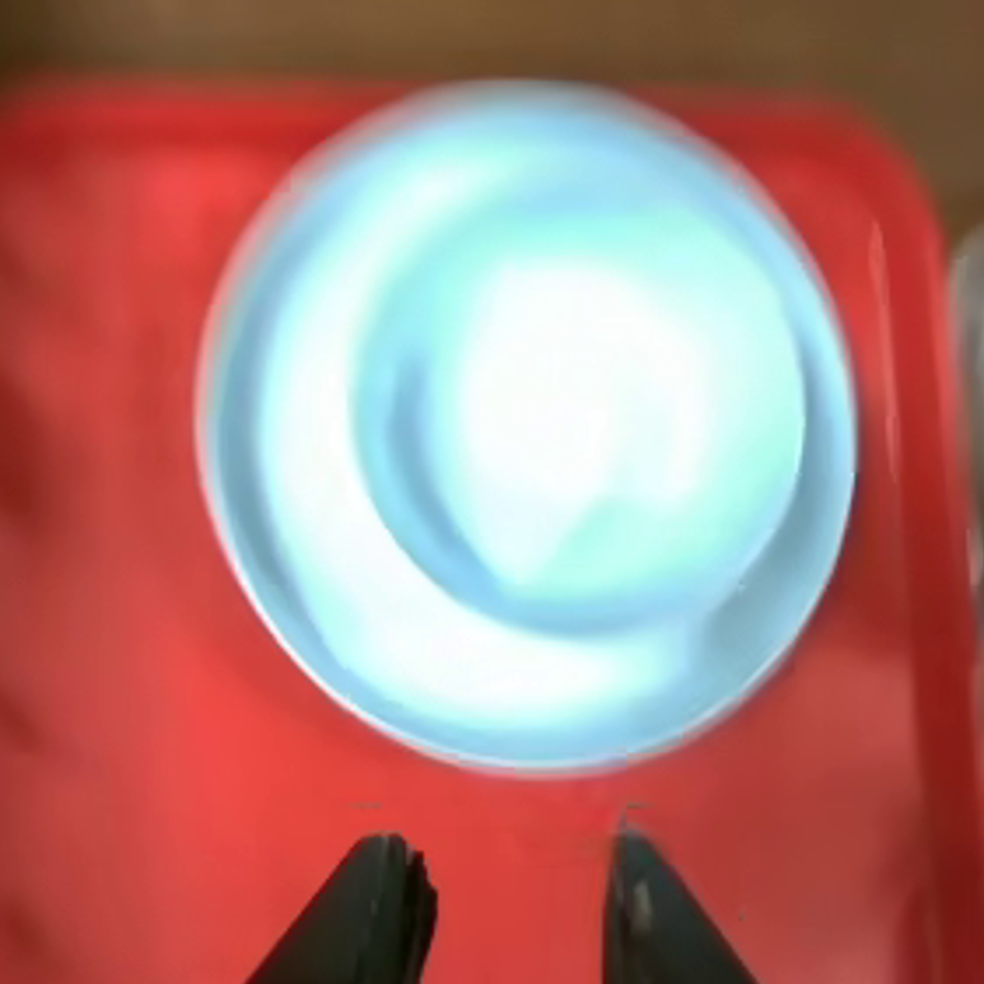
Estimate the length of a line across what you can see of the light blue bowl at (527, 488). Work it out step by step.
Actual size ≈ 18.1 cm
Edge pixels: (201, 427), (852, 427)
Size in the image = 852 - 201 = 651 px
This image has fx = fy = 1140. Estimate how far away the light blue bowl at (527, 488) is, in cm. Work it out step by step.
Depth = focal length · actual size / size in the image = 1140 · 18.1 / 651 = 31.7 cm
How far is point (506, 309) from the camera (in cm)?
31.8
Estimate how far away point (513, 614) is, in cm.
31.4
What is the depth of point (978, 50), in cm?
36.8
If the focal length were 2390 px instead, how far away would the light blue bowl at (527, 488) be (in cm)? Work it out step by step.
Depth = focal length · actual size / size in the image = 2390 · 18.1 / 651 = 66.5 cm
